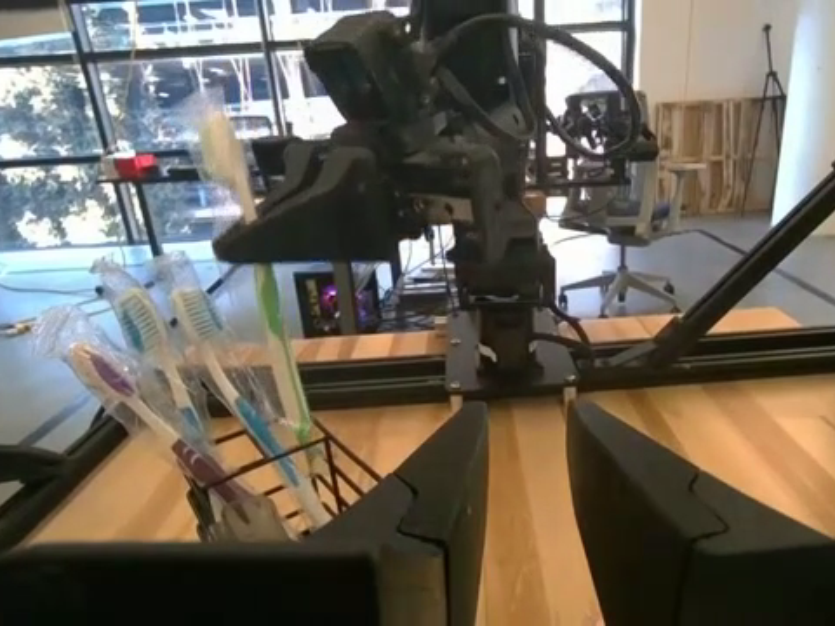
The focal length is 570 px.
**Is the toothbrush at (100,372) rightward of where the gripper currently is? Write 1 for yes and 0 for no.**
0

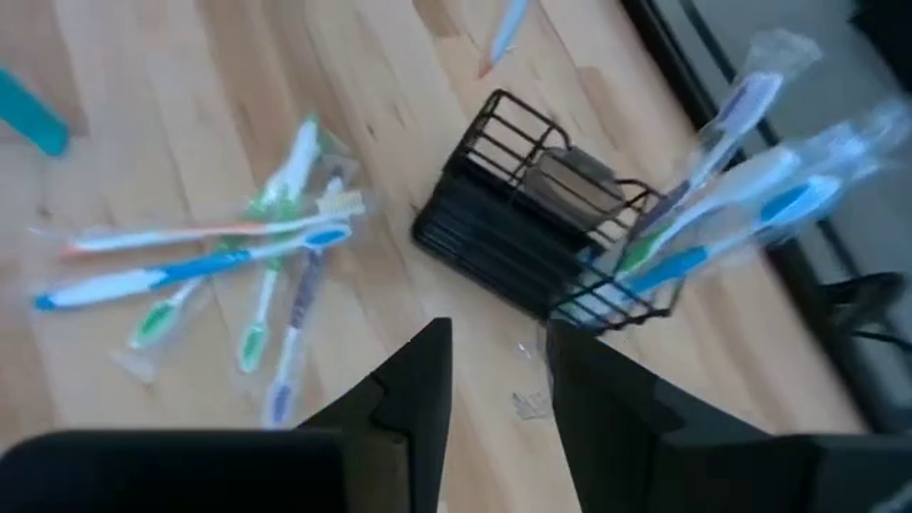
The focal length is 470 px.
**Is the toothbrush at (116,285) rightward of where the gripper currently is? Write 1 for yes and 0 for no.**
0

